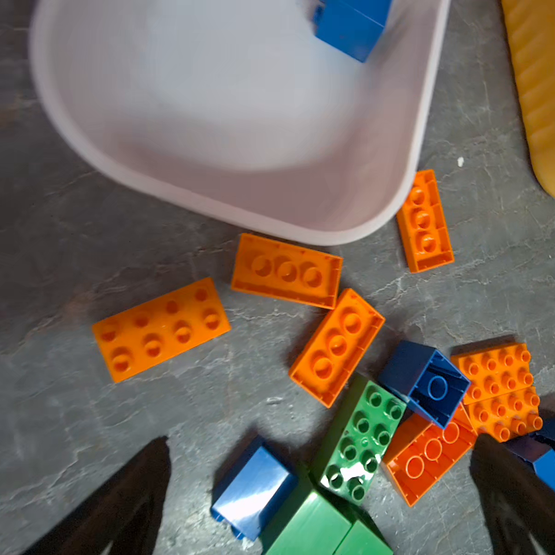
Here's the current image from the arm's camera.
Question: Scanning the image column by column from right to left, which do you reach first, the lone orange brick at pixel (162, 329) or the tipped blue brick at pixel (425, 382)? Format: JSON
Answer: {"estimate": "the tipped blue brick"}

Question: Measuring the gap starting at the tipped blue brick at pixel (425, 382) and ending at the gripper, which direction would the ruler point, from the camera's view, left or right? Format: JSON
Answer: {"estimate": "left"}

Question: Would pulling the lone orange brick at pixel (162, 329) to the right bring it closer to the centre of the photo? Format: JSON
Answer: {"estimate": "yes"}

